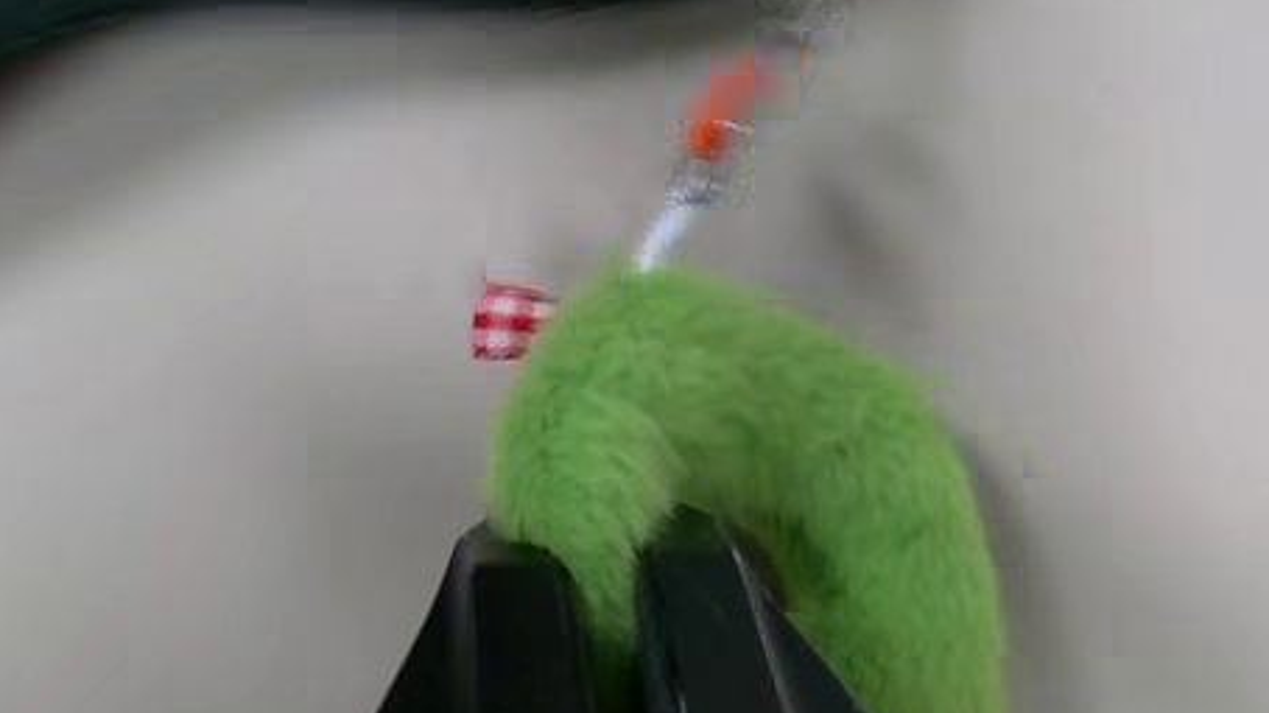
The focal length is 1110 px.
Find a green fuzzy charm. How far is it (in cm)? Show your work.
Pixel: (795, 479)
Endpoints: (510, 392), (1005, 640)
Size in pixels = √((1005 − 510)² + (640 − 392)²) = 554 px
Physical size ≈ 4.8 cm
Depth = focal length × physical size / size in pixels = 1110 × 4.8 / 554 = 9.6 cm
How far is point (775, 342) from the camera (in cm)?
9.6
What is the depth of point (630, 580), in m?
0.080
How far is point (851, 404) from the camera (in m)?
0.095
